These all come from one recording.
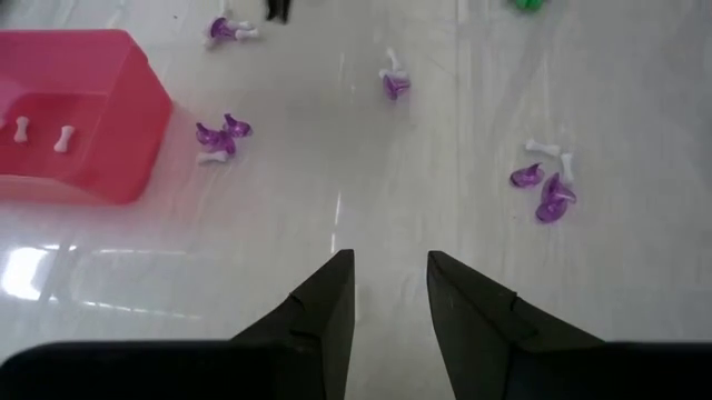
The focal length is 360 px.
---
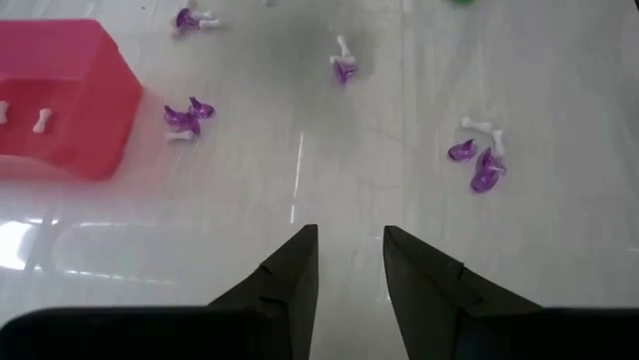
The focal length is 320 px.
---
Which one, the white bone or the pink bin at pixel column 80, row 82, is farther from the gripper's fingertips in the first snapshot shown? the pink bin
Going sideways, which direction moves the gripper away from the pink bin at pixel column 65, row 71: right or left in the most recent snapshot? right
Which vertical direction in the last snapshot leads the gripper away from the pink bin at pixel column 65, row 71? down
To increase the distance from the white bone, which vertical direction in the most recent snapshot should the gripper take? down
